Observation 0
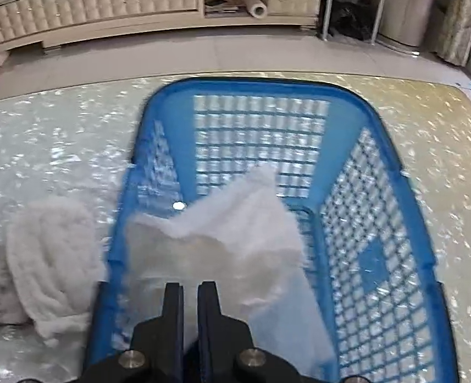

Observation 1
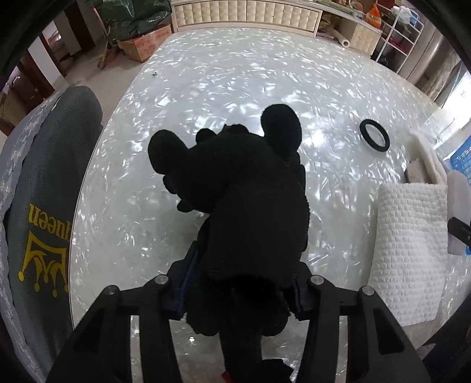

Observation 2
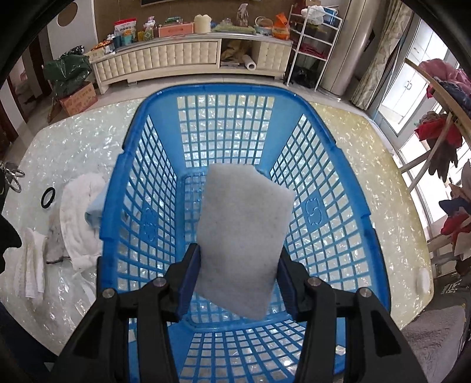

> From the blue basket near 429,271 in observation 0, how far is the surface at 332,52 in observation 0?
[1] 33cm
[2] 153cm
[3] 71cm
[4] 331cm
[2]
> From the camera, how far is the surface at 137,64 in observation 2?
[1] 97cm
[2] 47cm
[1]
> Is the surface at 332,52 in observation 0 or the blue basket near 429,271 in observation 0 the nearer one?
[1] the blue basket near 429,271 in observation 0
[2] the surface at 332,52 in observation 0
[1]
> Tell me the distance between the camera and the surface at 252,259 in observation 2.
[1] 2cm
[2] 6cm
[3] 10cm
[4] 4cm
[3]
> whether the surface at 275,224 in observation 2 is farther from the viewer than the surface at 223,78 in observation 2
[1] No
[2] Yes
[1]
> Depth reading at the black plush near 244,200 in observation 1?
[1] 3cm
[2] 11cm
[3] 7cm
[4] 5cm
[3]
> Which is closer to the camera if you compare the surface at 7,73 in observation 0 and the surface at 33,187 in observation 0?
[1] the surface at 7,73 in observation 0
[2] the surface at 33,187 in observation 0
[2]
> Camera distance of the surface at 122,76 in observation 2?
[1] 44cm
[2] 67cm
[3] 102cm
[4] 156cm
[3]
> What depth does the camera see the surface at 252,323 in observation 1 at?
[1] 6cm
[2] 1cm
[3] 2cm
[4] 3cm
[1]
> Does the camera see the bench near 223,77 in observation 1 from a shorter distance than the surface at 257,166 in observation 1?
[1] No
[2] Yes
[1]
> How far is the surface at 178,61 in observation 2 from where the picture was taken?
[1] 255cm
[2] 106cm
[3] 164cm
[2]
